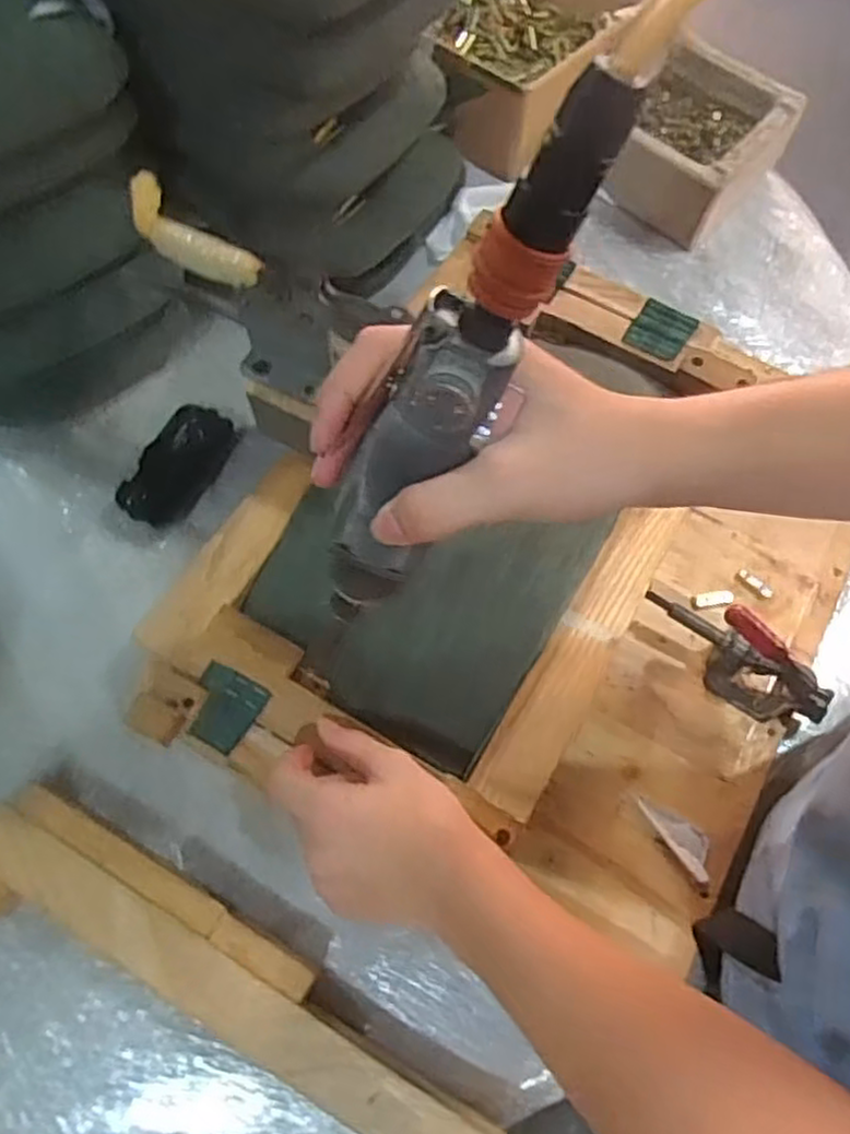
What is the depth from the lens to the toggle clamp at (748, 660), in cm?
53.9
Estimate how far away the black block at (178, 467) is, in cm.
63.3
